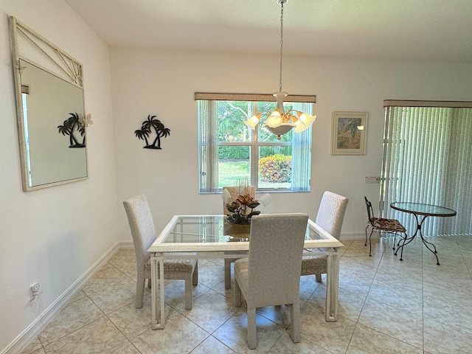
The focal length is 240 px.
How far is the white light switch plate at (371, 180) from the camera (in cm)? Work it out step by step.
Edges: (364, 180), (379, 180)
Real size ≈ 23.4 cm
Size in the image = 379 - 364 = 15 px
Distance from the camera = focal length * real size / size in the image = 240 * 23.4 / 15 = 374.4 cm
